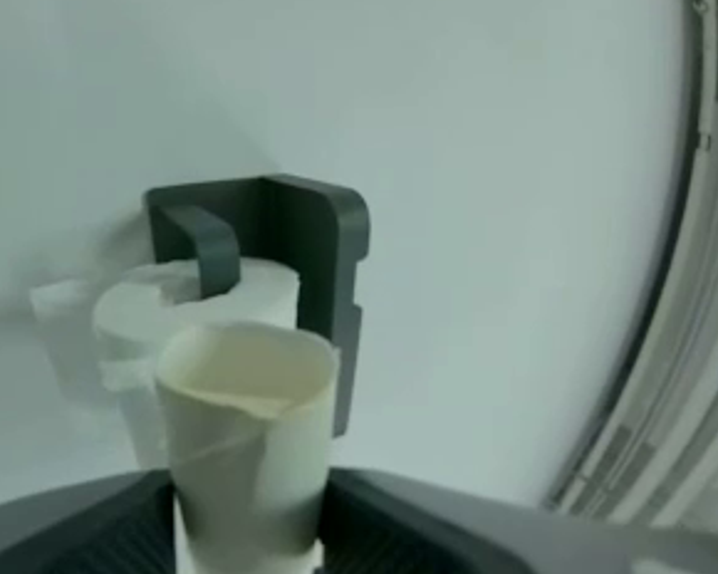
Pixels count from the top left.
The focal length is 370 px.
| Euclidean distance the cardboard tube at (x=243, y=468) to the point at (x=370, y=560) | 3.7 cm |
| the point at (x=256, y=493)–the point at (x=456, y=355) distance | 37.4 cm |
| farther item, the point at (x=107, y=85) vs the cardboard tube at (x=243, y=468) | the point at (x=107, y=85) |
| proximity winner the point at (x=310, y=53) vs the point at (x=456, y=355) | the point at (x=310, y=53) |
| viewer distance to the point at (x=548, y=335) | 56.4 cm |
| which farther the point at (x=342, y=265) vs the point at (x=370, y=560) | the point at (x=342, y=265) |
